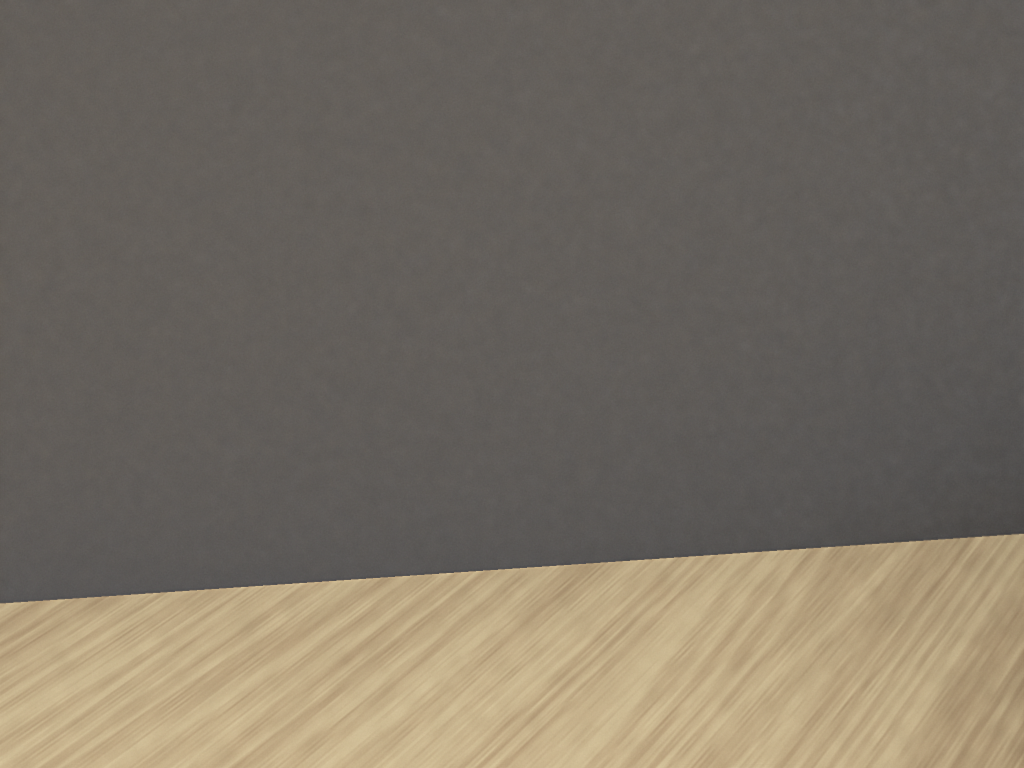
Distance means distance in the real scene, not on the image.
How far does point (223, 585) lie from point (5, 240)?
10.2 centimetres

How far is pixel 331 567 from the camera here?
200 millimetres

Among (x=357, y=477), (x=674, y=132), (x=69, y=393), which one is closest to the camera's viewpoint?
(x=674, y=132)

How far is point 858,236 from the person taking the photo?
0.141m

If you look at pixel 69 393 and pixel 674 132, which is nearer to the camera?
pixel 674 132

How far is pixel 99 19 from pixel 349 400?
0.075 m

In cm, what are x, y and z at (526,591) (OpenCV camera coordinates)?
(0.3, 4.9, 20.4)

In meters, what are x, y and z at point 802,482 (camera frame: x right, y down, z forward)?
(0.065, 0.022, 0.192)

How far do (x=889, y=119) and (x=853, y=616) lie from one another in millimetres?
123

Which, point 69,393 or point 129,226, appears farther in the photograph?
point 69,393

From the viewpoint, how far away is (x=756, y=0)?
110 mm

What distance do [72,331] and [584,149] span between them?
0.088 m

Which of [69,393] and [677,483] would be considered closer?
[69,393]

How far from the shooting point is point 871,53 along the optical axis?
117mm

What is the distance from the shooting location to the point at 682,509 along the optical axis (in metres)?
0.196

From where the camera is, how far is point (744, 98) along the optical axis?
12.1 centimetres

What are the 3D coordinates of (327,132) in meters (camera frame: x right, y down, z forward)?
(-0.025, -0.035, 0.118)

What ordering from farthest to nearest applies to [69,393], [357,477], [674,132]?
[357,477]
[69,393]
[674,132]

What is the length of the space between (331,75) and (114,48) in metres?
0.027

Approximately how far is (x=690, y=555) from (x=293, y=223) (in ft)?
0.430

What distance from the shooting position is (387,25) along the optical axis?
10.8 centimetres

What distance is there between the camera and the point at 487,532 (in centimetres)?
19.5

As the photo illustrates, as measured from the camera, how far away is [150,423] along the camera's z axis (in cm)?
15.8
